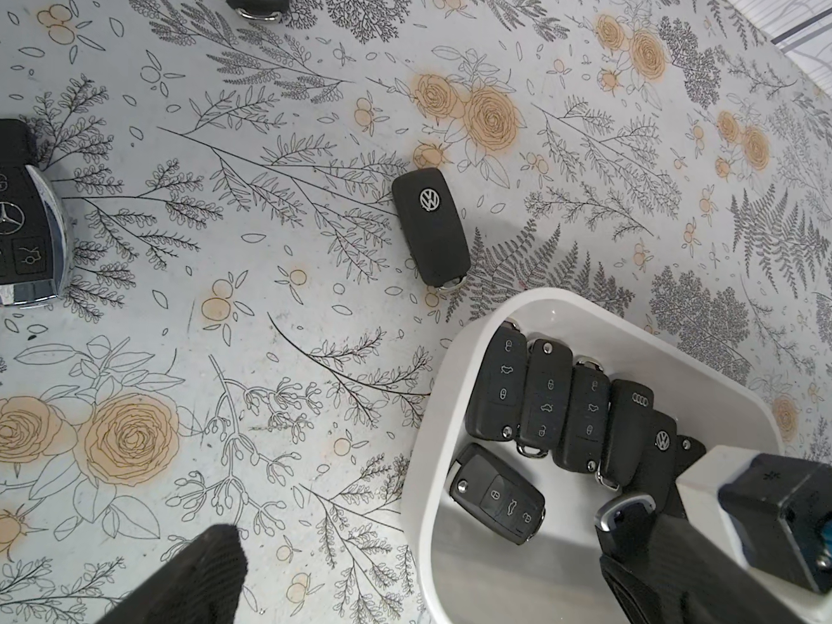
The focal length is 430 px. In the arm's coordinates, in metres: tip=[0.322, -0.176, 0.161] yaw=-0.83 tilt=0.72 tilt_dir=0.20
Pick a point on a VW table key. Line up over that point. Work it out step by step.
VW table key: at (430, 232)
Where the gripper would land: (325, 431)
Offset right in the image ≈ 0.053 m
Offset up in the image ≈ 0.106 m
Image right, in the arm's axes = (cos(yaw), sin(yaw)) = (cos(-0.83), sin(-0.83)) = (0.675, -0.738)
Image up, in the arm's axes = (-sin(yaw), cos(yaw)) = (0.738, 0.675)
Move = offset right × image right + offset up × image up = 0.053 × (0.675, -0.738) + 0.106 × (0.738, 0.675) = (0.114, 0.032) m
Goal = tip + move = (0.322, -0.176) + (0.114, 0.032) = (0.436, -0.144) m
Length of the move = √(0.114² + 0.032²) = 0.118 m
Lined up before moving (within 0.02 m)? 0.118 ≥ 0.02, so no
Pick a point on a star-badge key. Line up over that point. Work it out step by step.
Star-badge key: at (9, 225)
Where the gripper would land: (325, 431)
Offset right in the image ≈ -0.133 m
Offset up in the image ≈ 0.088 m
Image right, in the arm's axes = (cos(yaw), sin(yaw)) = (cos(-0.83), sin(-0.83)) = (0.675, -0.738)
Image up, in the arm's axes = (-sin(yaw), cos(yaw)) = (0.738, 0.675)
Move = offset right × image right + offset up × image up = -0.133 × (0.675, -0.738) + 0.088 × (0.738, 0.675) = (-0.025, 0.158) m
Goal = tip + move = (0.322, -0.176) + (-0.025, 0.158) = (0.297, -0.018) m
Length of the move = √((-0.025)² + 0.158²) = 0.160 m
Lined up before moving (within 0.02 m)? 0.160 ≥ 0.02, so no
